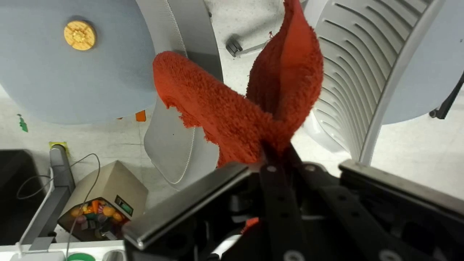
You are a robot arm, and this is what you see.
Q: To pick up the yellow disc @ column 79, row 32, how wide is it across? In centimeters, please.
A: 7.4 cm
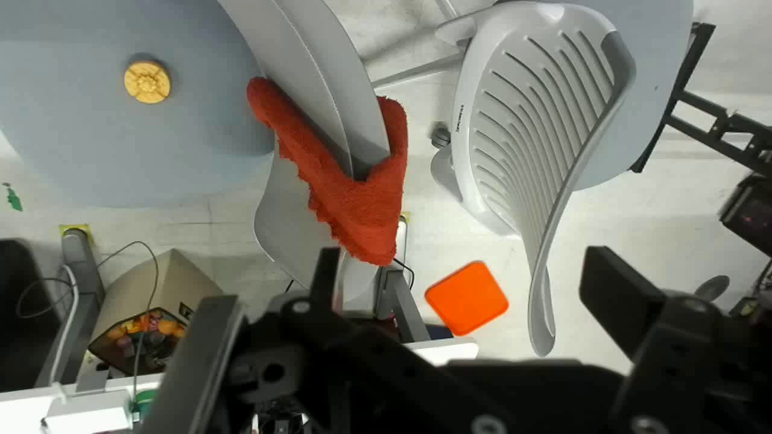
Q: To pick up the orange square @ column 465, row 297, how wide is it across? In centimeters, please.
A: 29.5 cm
